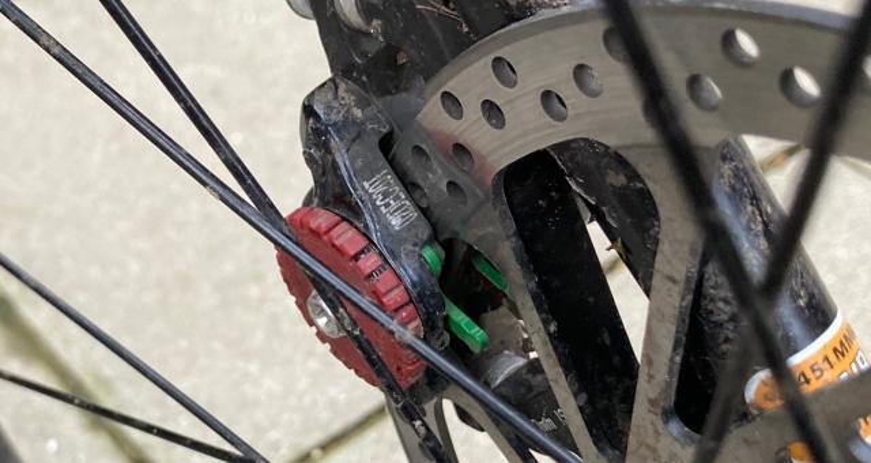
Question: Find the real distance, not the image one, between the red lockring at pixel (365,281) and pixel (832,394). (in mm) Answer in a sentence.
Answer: A string stretched from the red lockring at pixel (365,281) to pixel (832,394) would measure 89mm.

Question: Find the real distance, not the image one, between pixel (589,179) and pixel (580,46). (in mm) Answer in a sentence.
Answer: A string stretched from pixel (589,179) to pixel (580,46) would measure 38mm.

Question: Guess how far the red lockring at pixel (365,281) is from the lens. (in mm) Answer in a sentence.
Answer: In this image, the depth of the red lockring at pixel (365,281) is roughly 363mm.

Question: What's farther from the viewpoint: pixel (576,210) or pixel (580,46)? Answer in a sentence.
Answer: Comparing pixel (580,46) and pixel (576,210), the more distant object is pixel (576,210).

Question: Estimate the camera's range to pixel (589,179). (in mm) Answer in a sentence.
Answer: From the viewpoint of this photo, pixel (589,179) is 346mm away.

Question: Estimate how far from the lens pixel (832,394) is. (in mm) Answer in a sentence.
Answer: From the viewpoint of this photo, pixel (832,394) is 310mm away.

